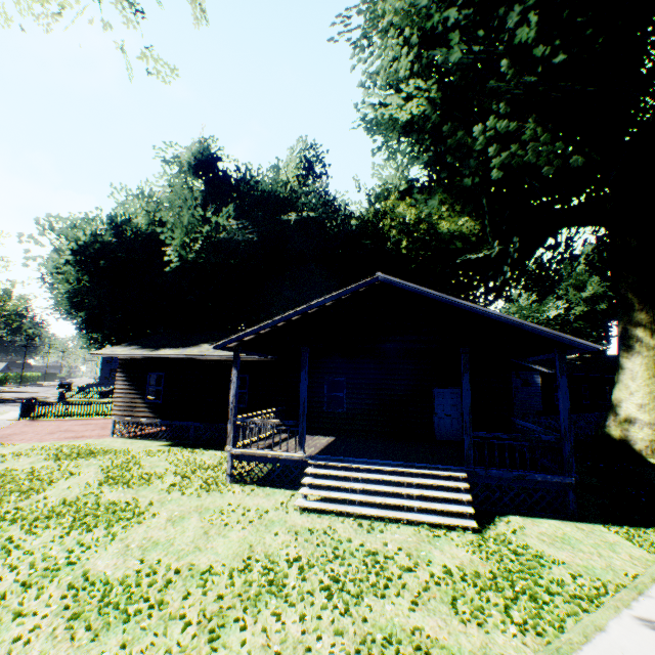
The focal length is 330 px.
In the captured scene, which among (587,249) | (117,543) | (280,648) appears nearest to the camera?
(280,648)

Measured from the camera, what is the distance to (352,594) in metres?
5.27

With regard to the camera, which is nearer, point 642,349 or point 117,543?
point 117,543

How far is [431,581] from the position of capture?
5.71m

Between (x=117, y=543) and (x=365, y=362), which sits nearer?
(x=117, y=543)

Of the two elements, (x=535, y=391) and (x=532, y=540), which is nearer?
(x=532, y=540)

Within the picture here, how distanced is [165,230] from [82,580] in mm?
18726

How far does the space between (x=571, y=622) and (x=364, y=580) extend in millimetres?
3079

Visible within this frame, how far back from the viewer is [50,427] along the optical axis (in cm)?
2058

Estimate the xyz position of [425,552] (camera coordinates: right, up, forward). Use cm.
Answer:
(201, -462, 673)

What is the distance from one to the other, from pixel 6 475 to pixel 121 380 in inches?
306

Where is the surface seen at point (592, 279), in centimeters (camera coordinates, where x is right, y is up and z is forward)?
(4178, 752, 5172)

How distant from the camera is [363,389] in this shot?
15164 mm

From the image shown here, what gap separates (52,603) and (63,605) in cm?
20

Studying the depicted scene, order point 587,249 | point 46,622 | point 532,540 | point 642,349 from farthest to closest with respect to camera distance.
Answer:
point 587,249, point 642,349, point 532,540, point 46,622

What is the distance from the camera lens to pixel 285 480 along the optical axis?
10.5 meters

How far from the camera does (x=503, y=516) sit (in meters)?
8.66

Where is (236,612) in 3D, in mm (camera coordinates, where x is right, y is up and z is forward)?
(-1345, -4233, 4863)

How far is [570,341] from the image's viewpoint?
866cm

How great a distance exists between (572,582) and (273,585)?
5.27m

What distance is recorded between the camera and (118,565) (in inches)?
235

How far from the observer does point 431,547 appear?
6945 millimetres

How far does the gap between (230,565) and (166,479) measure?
603 centimetres
